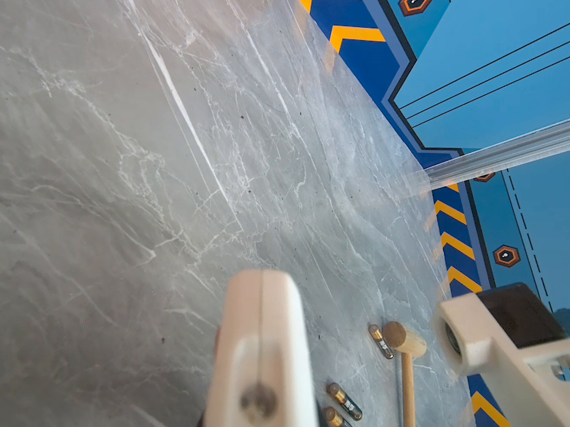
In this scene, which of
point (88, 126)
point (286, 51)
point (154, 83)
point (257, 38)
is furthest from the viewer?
point (286, 51)

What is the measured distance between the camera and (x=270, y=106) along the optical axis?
27.3cm

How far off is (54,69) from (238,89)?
13.4 centimetres

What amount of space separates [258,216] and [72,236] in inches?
4.90

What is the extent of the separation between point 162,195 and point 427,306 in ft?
1.587

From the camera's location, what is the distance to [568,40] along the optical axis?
1.631 ft

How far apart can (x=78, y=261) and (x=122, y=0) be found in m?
0.151

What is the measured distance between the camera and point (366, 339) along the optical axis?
1.019ft

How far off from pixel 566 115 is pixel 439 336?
71.7 centimetres

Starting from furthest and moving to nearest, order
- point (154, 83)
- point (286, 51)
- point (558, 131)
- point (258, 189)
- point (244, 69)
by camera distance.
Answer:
point (558, 131) → point (286, 51) → point (244, 69) → point (258, 189) → point (154, 83)

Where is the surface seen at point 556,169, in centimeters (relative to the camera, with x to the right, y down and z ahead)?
(57.4, -8.6, 67.1)

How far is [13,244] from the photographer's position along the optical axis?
0.347 ft

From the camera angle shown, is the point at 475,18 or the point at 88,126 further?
the point at 475,18

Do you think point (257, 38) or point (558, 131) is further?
point (558, 131)

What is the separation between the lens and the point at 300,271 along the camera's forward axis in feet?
0.818

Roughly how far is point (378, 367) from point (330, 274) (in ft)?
0.389

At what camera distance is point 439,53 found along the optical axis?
1.678 ft

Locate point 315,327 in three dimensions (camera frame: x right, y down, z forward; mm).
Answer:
(24, 91, 247)

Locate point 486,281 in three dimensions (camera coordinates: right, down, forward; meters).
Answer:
(0.445, 0.142, 0.681)

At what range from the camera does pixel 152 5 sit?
0.626 feet

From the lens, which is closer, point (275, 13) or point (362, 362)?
point (362, 362)

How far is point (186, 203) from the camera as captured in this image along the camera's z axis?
0.571 feet

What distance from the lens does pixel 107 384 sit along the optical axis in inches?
4.70
